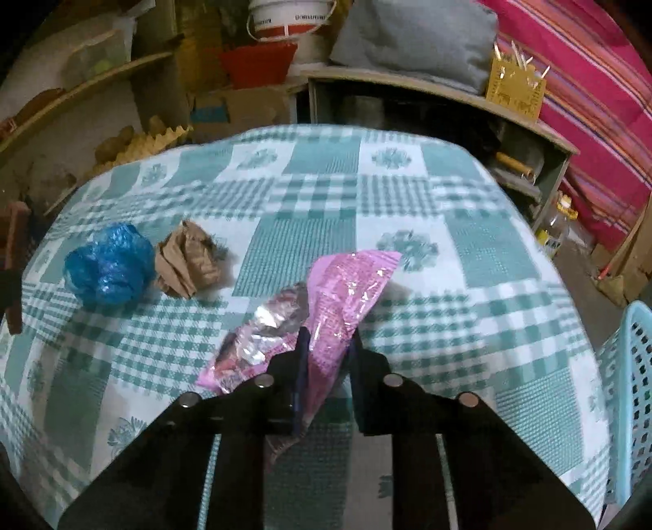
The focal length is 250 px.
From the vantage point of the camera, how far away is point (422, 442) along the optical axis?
50 mm

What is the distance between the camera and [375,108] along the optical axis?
0.625 m

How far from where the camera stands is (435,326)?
0.455 ft

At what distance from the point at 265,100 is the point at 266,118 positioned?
0.049m

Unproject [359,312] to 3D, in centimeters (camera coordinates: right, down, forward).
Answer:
(1.5, 2.1, 11.8)

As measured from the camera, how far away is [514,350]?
0.121 metres

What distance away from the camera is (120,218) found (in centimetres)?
22.1

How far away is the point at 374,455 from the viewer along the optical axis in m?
0.094

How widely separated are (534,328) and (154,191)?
0.410m

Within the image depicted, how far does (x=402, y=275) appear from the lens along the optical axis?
0.540 feet

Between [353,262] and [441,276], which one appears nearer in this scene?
[353,262]

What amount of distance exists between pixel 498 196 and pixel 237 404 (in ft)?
0.998

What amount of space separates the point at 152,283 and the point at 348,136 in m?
0.284

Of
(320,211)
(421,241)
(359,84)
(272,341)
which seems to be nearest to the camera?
(272,341)

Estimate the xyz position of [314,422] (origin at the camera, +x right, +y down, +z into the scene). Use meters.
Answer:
(-0.006, 0.075, 0.106)

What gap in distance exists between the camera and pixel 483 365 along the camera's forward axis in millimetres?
119

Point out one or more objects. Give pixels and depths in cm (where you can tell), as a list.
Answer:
- blue plastic wad (108, 265)
- crumpled brown paper (188, 261): 13.9 cm
- round table (408, 204): 21.8 cm
- pink foil wrapper (346, 281): 12.3 cm
- light blue plastic basket (628, 387)

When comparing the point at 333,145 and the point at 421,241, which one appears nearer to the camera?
the point at 421,241
